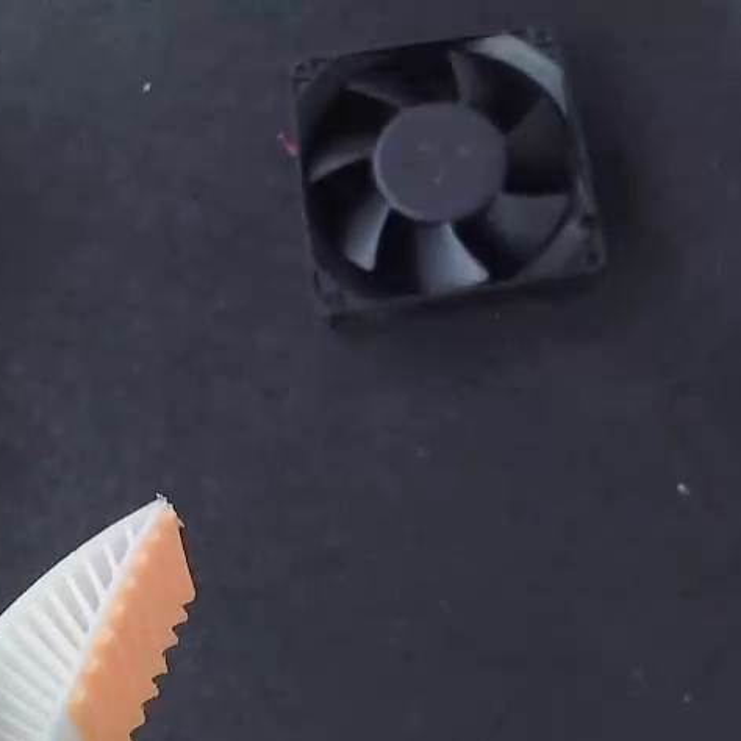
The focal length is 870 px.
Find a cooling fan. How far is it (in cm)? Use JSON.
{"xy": [443, 172], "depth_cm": 26.7}
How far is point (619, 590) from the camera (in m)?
0.289
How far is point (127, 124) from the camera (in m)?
0.291
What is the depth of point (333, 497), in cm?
28.4
